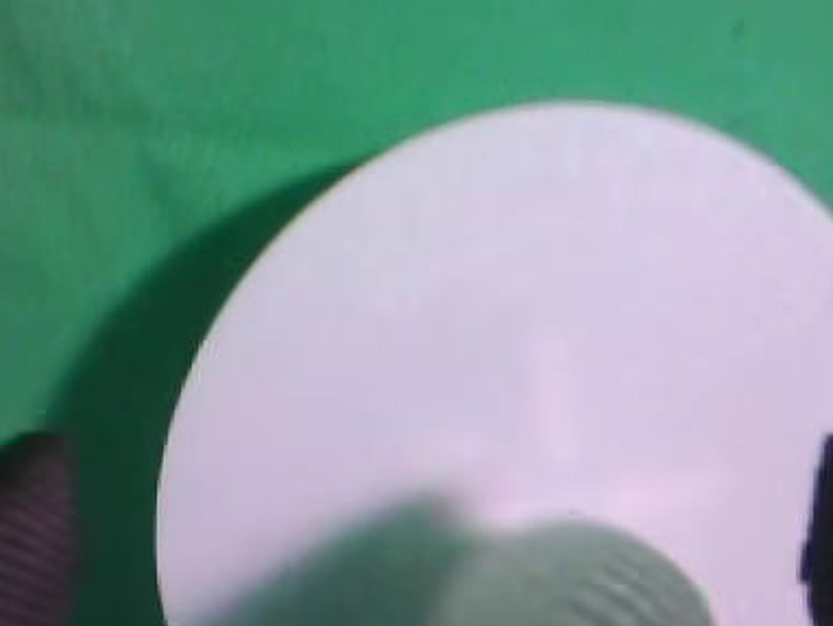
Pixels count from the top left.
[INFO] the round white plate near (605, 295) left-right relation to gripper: right
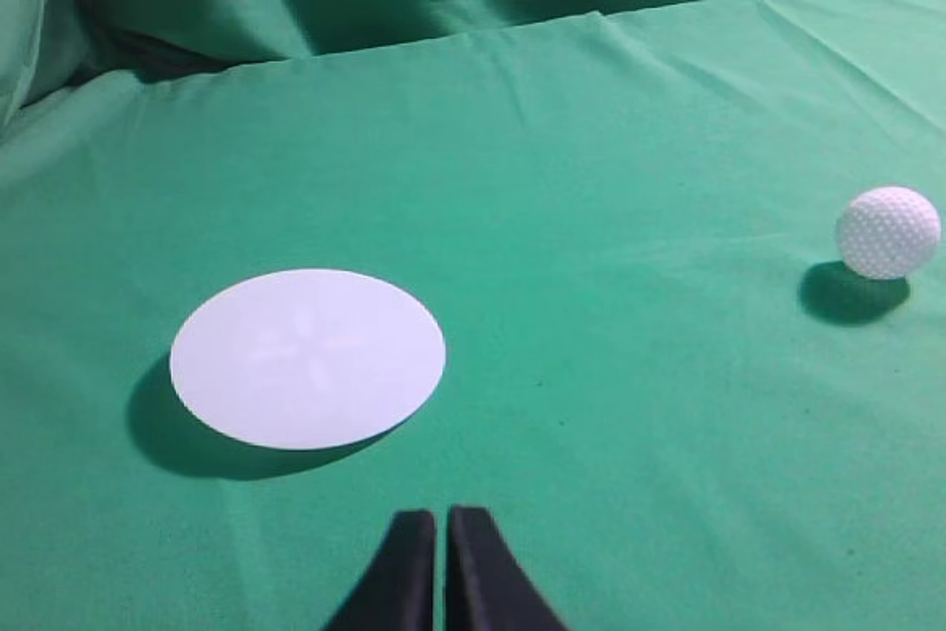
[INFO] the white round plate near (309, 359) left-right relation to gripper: left
